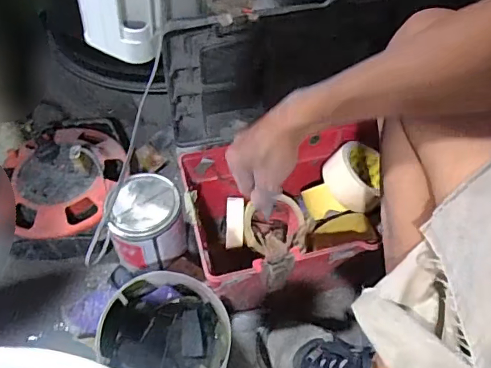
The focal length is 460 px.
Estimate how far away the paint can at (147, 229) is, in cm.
65.9
